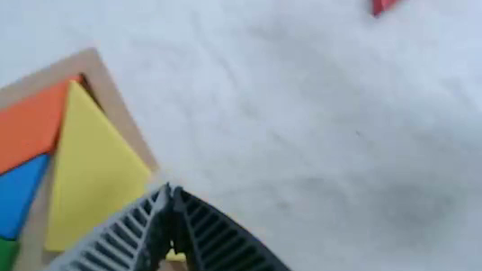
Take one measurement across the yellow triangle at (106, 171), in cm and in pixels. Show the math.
Physical span ≈ 4.4 cm
Edges: (54, 165), (150, 177)
Span in pixels = √((150 − 54)² + (177 − 165)²) = 97 px
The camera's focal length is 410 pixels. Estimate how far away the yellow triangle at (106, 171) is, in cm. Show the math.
Distance = focal length × physical span / span in pixels = 410 × 4.4 / 97 = 18.6 cm
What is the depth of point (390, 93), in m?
0.207
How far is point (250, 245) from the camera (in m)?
0.100
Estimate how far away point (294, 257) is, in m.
0.179
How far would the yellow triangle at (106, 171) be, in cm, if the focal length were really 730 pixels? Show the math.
Distance = focal length × physical span / span in pixels = 730 × 4.4 / 97 = 33.1 cm
